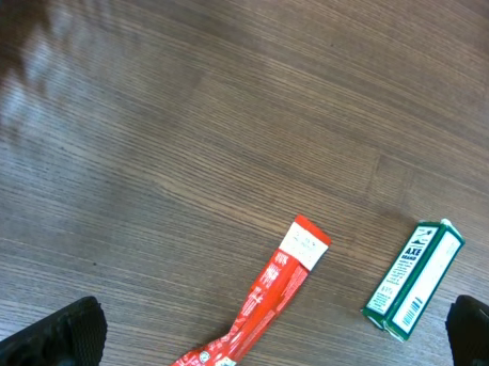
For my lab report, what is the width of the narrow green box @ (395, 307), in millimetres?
39 millimeters
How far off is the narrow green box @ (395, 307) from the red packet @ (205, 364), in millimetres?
142 millimeters
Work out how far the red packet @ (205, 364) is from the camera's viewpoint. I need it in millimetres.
238 millimeters
